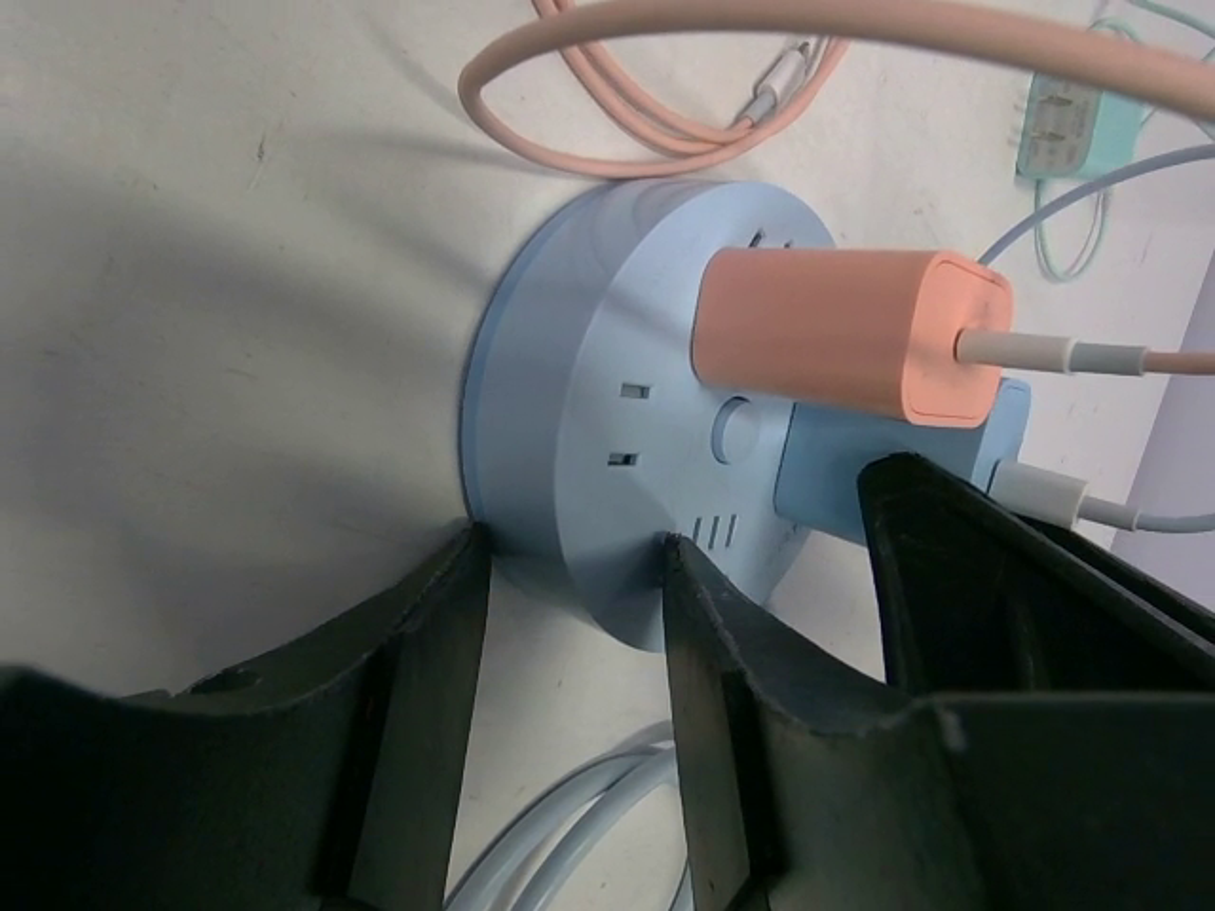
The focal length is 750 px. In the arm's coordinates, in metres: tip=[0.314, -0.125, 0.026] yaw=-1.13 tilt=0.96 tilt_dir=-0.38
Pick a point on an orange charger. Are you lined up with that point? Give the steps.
Orange charger: at (828, 327)
Going straight down, the gripper lands at: (575, 548)
Gap right in the image ~ 0.019 m
Gap up in the image ~ 0.047 m
Image right, in the arm's axes = (cos(yaw), sin(yaw)) = (cos(-1.13), sin(-1.13)) = (0.427, -0.904)
Image up, in the arm's axes = (-sin(yaw), cos(yaw)) = (0.904, 0.427)
Move = gap right * image right + gap up * image up = 0.019 * (0.427, -0.904) + 0.047 * (0.904, 0.427) = (0.051, 0.003) m
New position = tip + move = (0.314, -0.125) + (0.051, 0.003) = (0.365, -0.122) m
Length of the move = sqrt(0.051**2 + 0.003**2) = 0.051 m
Lined up (within 0.02 m)? 0.051 >= 0.02, so no
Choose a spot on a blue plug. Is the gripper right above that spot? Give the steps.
Blue plug: at (832, 445)
Going straight down, the gripper lands at: (575, 548)
Gap right in the image ~ 0.054 m
Gap up in the image ~ 0.016 m
Image right, in the arm's axes = (cos(yaw), sin(yaw)) = (cos(-1.13), sin(-1.13)) = (0.427, -0.904)
Image up, in the arm's axes = (-sin(yaw), cos(yaw)) = (0.904, 0.427)
Move = gap right * image right + gap up * image up = 0.054 * (0.427, -0.904) + 0.016 * (0.904, 0.427) = (0.038, -0.042) m
New position = tip + move = (0.314, -0.125) + (0.038, -0.042) = (0.352, -0.167) m
Length of the move = sqrt(0.038**2 + (-0.042)**2) = 0.057 m
Lined up (within 0.02 m)? 0.057 >= 0.02, so no
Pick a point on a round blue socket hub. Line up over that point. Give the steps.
Round blue socket hub: at (597, 446)
Going straight down, the gripper lands at: (575, 548)
Gap right in the image ~ -0.005 m, after correcting for the viewing angle (in raw pixels, the point is right of the landing spot)
Gap up in the image ~ 0.024 m
Image right, in the arm's axes = (cos(yaw), sin(yaw)) = (cos(-1.13), sin(-1.13)) = (0.427, -0.904)
Image up, in the arm's axes = (-sin(yaw), cos(yaw)) = (0.904, 0.427)
Move = gap right * image right + gap up * image up = -0.005 * (0.427, -0.904) + 0.024 * (0.904, 0.427) = (0.020, 0.015) m
New position = tip + move = (0.314, -0.125) + (0.020, 0.015) = (0.334, -0.110) m
Length of the move = sqrt(0.020**2 + 0.015**2) = 0.025 m
Already lined up (within 0.02 m)? 0.025 >= 0.02, so no
